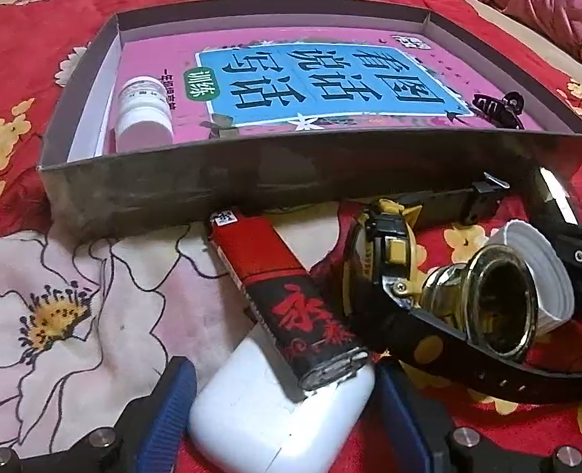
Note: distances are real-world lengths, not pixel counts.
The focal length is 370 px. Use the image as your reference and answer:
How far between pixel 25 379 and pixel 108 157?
0.263ft

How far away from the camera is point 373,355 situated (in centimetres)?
11.1

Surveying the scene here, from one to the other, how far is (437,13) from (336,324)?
0.349 metres

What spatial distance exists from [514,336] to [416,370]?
0.118ft

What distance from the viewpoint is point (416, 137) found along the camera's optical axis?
0.464 feet

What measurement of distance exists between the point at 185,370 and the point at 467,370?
8.3 centimetres

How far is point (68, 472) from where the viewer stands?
5.5 centimetres

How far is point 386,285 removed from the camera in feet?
0.320

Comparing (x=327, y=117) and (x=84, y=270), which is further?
(x=327, y=117)

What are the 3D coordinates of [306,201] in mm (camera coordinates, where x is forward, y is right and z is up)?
(154, 7, 15)

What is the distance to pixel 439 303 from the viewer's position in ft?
0.341

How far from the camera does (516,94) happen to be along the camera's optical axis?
20.8cm

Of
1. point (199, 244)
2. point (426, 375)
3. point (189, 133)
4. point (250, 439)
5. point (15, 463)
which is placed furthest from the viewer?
point (189, 133)

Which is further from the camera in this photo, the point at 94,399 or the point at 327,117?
the point at 327,117

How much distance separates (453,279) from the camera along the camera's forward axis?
0.106m

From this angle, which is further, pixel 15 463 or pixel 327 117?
pixel 327 117

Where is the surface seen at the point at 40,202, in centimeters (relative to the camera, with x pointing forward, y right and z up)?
(13.9, -11.2, 1.8)

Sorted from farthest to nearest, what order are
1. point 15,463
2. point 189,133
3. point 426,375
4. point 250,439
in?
point 189,133
point 426,375
point 250,439
point 15,463

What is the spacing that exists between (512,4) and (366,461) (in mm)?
880

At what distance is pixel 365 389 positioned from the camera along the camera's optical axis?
0.333ft

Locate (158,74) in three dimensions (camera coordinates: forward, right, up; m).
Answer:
(0.221, -0.087, 0.109)

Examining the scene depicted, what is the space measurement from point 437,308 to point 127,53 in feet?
0.908

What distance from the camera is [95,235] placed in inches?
5.24
